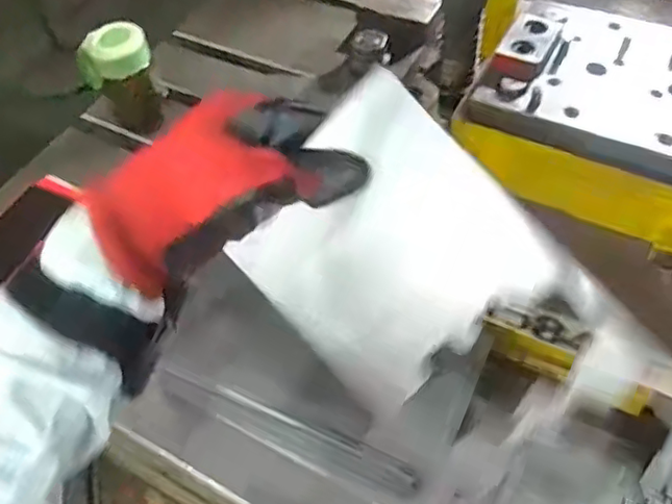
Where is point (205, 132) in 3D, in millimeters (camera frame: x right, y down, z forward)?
(-58, -53, 284)

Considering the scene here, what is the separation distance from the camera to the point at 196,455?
608mm

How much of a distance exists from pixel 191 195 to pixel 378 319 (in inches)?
4.60

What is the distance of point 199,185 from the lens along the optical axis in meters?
0.277

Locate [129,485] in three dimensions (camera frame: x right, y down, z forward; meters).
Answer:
(-0.449, 0.509, 1.383)

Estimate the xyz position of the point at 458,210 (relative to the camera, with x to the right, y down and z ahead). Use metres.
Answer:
(0.060, -0.020, 0.309)

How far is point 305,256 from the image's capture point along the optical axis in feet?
1.061

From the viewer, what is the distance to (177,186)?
0.275 metres

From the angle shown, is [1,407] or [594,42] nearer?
[1,407]

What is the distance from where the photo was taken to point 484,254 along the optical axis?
1.026 ft

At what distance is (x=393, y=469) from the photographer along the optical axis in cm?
51.9

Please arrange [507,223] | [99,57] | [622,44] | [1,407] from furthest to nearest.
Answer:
[99,57]
[622,44]
[507,223]
[1,407]

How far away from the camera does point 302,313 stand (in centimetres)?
33.2

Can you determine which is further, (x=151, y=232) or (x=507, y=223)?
(x=507, y=223)

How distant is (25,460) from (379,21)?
54.7cm

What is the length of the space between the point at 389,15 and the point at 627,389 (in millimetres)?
474

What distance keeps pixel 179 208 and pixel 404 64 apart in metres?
0.432

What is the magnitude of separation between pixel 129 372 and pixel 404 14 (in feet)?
1.586

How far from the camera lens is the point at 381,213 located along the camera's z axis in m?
0.314

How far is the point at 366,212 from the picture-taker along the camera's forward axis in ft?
1.032

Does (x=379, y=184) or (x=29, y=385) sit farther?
(x=379, y=184)

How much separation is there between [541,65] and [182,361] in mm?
390

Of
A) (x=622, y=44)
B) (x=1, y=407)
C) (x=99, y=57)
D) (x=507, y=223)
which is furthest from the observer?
(x=99, y=57)
